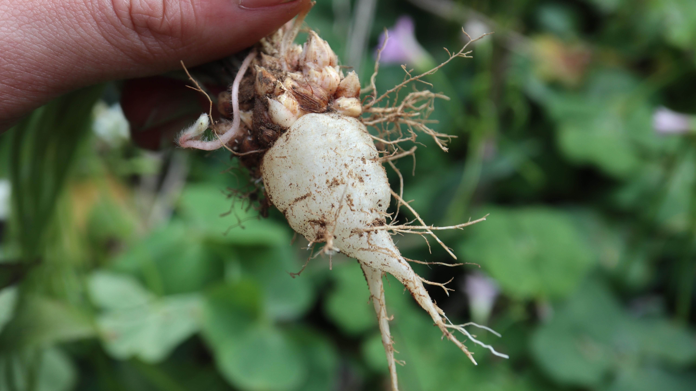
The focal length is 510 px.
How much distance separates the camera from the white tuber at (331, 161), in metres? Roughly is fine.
0.09m.

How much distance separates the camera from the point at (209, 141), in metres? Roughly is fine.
0.09m.

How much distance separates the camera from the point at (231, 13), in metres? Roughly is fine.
0.08m.

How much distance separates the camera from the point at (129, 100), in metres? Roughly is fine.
0.11m.

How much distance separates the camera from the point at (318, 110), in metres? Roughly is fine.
0.09m.

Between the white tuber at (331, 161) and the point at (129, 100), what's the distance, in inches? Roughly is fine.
About 2in.

